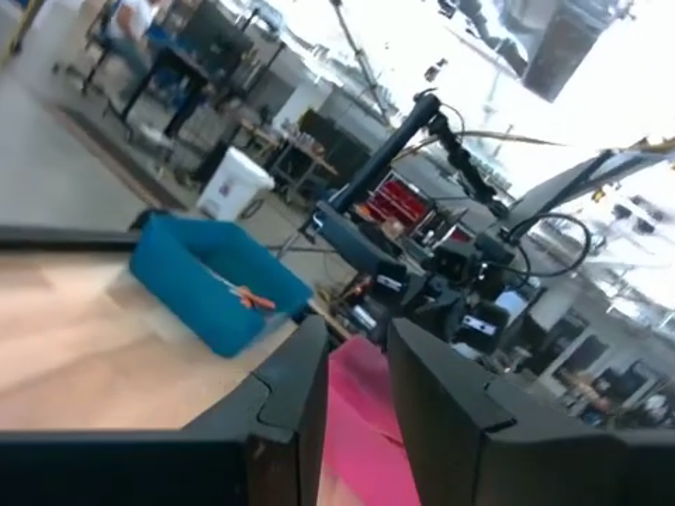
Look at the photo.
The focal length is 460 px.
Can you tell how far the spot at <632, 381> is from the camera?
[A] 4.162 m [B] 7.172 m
A
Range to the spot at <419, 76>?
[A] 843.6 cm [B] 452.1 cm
B
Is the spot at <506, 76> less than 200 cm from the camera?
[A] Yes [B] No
B
